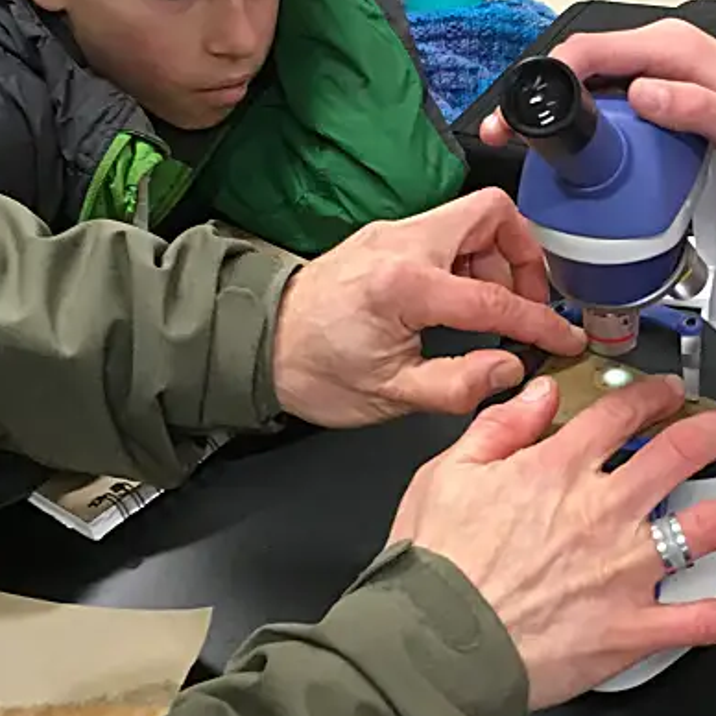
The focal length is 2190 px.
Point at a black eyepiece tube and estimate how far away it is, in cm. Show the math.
Location: (561, 120)
Endpoints: (513, 67), (611, 176)
Apparent span = sqrt((611 - 513)**2 + (176 - 67)**2) = 147 px
True span ~ 5.5 cm
Depth = focal length * true span / apparent span = 2190 * 5.5 / 147 = 81.9 cm
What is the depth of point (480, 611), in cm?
79.3
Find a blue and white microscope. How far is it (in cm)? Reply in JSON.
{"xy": [656, 286], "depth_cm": 85.0}
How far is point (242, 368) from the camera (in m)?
0.940
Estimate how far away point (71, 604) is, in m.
0.904
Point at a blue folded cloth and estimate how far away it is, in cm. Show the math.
Location: (473, 47)
Endpoints: (425, 80), (545, 4)
Apparent span = sqrt((545 - 425)**2 + (80 - 4)**2) = 142 px
True span ~ 9.3 cm
Depth = focal length * true span / apparent span = 2190 * 9.3 / 142 = 143.4 cm
